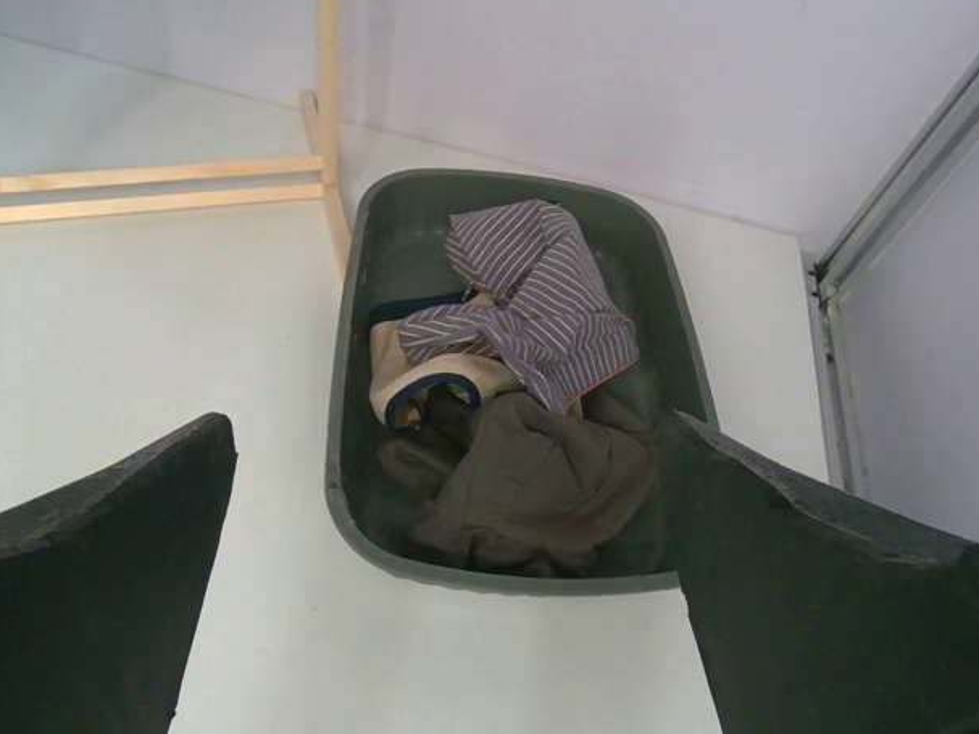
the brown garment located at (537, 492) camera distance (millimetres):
421
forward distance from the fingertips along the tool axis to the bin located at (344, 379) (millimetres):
176
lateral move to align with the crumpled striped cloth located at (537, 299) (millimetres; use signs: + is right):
+60
